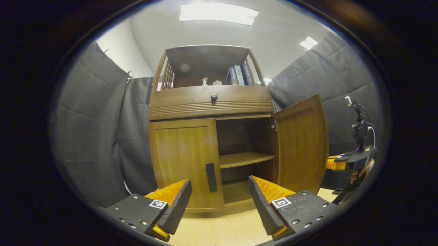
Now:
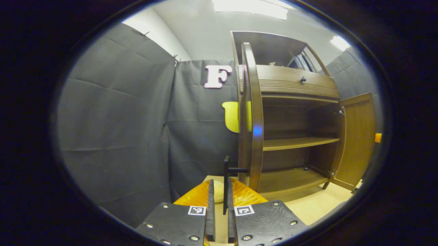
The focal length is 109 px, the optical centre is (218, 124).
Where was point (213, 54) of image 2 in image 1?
hidden
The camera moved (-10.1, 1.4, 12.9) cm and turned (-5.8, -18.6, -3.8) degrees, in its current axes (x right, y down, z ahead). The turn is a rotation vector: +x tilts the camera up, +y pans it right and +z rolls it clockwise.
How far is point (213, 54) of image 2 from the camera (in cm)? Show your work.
Same point in image 1: hidden, so can't triangulate
Depth ≈ 82.4 cm
